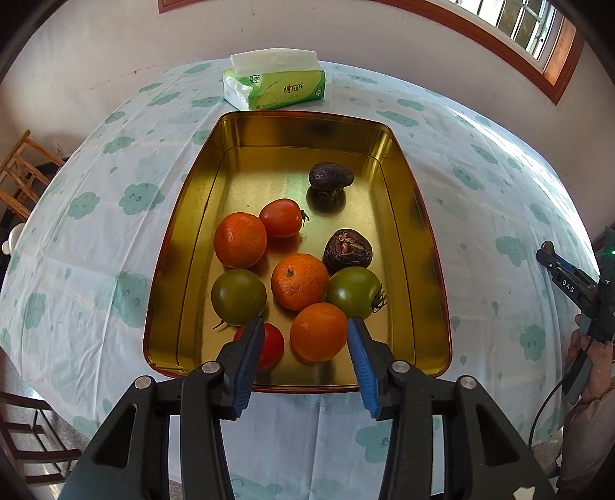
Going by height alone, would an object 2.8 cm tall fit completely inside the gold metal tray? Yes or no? yes
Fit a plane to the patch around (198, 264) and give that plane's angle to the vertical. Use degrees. ~87 deg
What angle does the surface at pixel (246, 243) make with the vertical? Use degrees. ~49 deg
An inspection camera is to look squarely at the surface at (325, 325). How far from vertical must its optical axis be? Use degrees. ~13 deg
